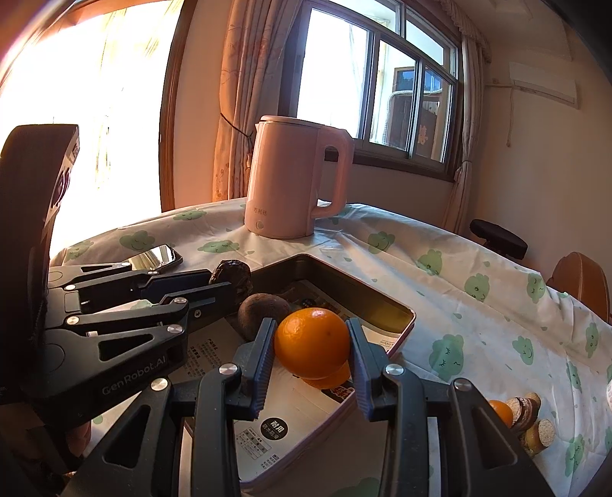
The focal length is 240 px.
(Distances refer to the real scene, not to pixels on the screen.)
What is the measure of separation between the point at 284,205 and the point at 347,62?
52.53 inches

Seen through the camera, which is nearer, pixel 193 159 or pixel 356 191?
pixel 193 159

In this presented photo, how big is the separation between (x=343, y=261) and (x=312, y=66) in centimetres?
124.5

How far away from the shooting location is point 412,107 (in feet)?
4.62

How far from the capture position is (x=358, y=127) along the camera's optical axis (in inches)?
51.45

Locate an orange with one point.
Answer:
[502, 413]

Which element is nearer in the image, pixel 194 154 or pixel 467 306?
pixel 467 306

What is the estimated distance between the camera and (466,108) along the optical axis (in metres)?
1.43

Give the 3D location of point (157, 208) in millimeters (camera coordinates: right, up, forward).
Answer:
(-713, 260, 925)

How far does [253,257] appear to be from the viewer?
0.34 meters

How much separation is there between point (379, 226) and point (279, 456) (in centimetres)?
39.0

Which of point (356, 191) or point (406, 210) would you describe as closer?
point (356, 191)

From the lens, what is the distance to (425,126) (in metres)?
1.58

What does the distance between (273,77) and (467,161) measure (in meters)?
1.89

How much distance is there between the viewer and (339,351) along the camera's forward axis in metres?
0.10

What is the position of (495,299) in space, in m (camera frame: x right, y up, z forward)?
(0.294, -0.058, 0.281)

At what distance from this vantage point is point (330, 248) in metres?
0.39

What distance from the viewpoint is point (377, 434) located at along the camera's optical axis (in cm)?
13.4
